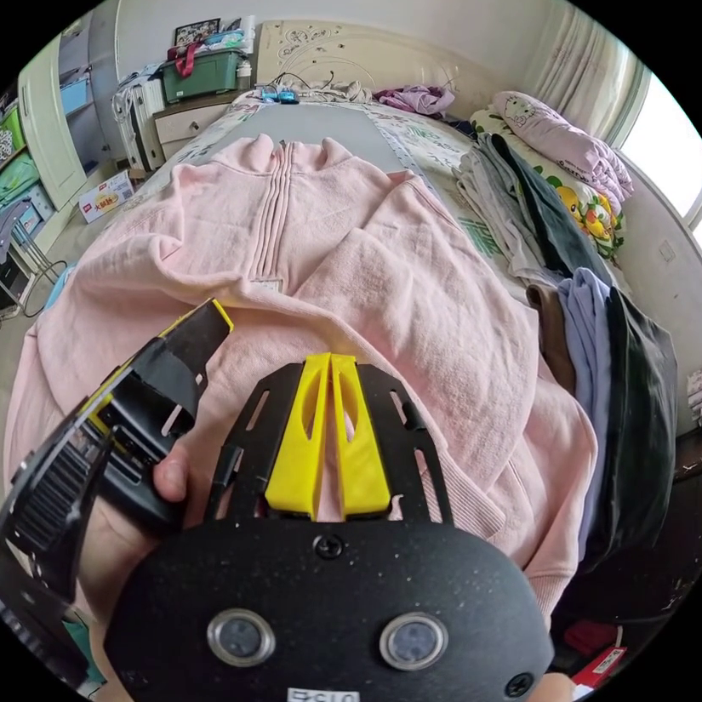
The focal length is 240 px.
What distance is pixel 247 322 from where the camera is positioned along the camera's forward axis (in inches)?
7.82

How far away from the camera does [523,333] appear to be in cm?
25.2

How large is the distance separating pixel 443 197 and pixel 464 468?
53.4cm

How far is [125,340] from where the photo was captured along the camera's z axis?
181mm

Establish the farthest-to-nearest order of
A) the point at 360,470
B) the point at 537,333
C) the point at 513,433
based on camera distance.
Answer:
the point at 537,333 → the point at 513,433 → the point at 360,470

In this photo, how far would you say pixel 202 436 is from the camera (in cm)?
15.4

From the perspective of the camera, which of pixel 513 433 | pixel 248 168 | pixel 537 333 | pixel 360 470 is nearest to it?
pixel 360 470

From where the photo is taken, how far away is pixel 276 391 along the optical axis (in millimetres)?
92

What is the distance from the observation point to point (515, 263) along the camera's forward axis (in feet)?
1.222

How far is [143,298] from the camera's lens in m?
0.205

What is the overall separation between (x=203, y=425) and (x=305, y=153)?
515 millimetres

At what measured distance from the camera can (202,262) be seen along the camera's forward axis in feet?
0.794

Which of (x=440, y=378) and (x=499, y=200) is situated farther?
(x=499, y=200)

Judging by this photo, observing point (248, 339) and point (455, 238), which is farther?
point (455, 238)

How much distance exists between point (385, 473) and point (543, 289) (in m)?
0.414

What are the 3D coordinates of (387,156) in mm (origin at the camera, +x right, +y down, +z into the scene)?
(106, -515, 518)

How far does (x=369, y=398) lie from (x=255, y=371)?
0.124 meters

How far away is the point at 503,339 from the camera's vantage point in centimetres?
24.6

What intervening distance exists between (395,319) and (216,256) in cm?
22.0

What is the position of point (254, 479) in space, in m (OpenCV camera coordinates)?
(-0.027, 0.037, 0.060)

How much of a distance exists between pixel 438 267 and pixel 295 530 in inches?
12.44

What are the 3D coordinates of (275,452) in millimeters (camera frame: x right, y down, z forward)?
(-23, 32, 69)

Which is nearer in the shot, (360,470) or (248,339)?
(360,470)
